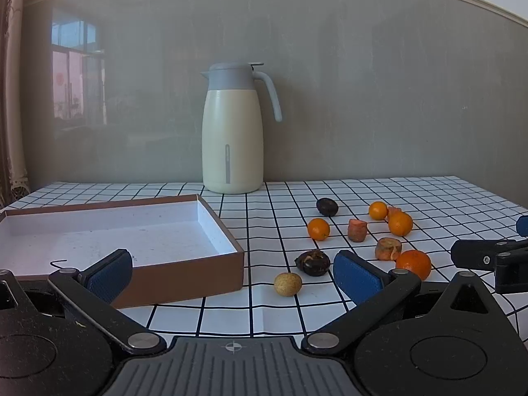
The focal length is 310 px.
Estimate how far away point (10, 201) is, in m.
0.68
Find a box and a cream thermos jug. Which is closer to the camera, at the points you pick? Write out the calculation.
Box: at (75, 231), depth ≈ 43.4 cm
Cream thermos jug: at (233, 131), depth ≈ 60.8 cm
Depths: 43.4 < 60.8
Closer to the camera: box
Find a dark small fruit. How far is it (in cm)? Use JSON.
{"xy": [315, 262], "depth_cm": 32.8}
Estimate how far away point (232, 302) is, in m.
0.29
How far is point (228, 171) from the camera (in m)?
0.62
